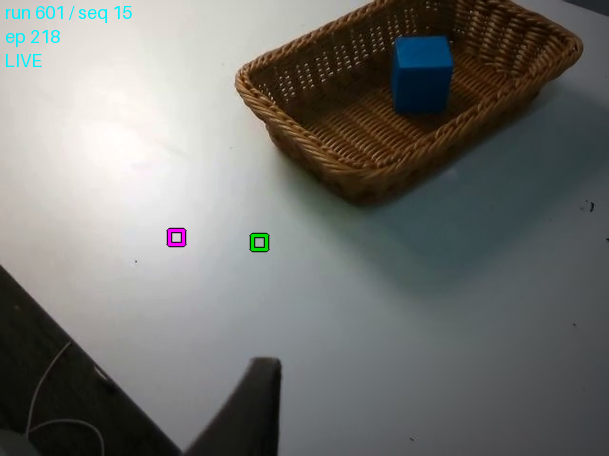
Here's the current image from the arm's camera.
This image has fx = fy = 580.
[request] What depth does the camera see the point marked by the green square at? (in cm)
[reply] 49.3 centimetres
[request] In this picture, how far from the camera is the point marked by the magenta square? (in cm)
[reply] 50.1 centimetres
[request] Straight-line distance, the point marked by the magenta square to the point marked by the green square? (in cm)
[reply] 7.2 centimetres
